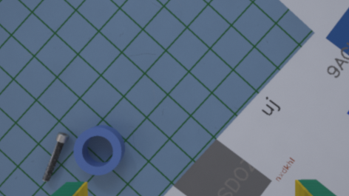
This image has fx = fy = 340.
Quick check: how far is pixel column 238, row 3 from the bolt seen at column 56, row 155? 0.252 meters
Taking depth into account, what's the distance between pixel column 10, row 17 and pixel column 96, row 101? 0.130 meters
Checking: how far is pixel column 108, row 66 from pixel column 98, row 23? 0.047 meters
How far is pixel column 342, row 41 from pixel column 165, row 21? 0.191 meters
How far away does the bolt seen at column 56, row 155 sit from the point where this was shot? 0.364 meters
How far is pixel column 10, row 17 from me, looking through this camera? 0.370 meters
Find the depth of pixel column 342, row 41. 0.355 meters
